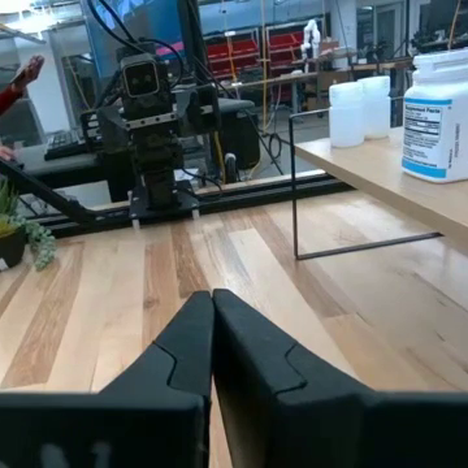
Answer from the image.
Query: The white bottle at (447, 103) within 51 centimetres of the fingers' ends?
Result: yes
Query: In order to align with the small bottle at (346, 130), should the arm translate left or right?
Result: right
Query: wrist camera vertical offset from the gripper's centerline to the small bottle at (346, 130)
Result: up: 0.8 centimetres
Query: What is the forward (approach-axis) distance from the jaw tips to the small bottle at (346, 130)?
Result: approx. 34.5 centimetres
